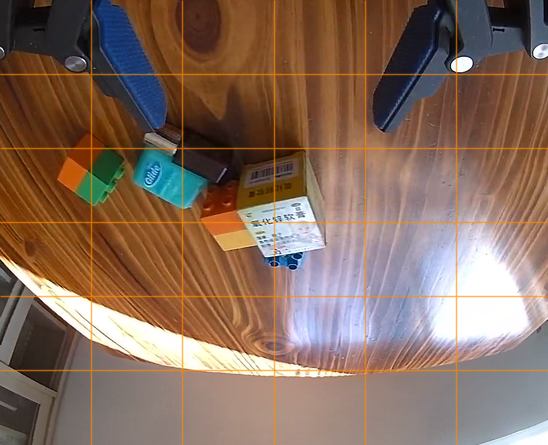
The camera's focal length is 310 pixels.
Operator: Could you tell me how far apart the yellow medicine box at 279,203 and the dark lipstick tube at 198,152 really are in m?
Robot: 0.061
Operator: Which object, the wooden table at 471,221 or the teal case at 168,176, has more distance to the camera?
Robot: wooden table
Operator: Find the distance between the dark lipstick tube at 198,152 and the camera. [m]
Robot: 0.189
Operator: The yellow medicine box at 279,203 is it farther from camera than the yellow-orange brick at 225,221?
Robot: No
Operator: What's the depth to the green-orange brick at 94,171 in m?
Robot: 0.192
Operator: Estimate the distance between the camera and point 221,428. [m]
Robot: 0.964
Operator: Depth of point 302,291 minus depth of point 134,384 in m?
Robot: -0.756
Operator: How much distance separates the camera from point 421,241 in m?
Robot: 0.264
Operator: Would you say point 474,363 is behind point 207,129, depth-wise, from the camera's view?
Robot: Yes
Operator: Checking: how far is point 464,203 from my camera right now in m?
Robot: 0.227
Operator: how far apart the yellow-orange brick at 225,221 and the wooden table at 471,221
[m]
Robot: 0.211
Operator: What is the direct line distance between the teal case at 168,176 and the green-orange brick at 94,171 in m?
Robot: 0.055
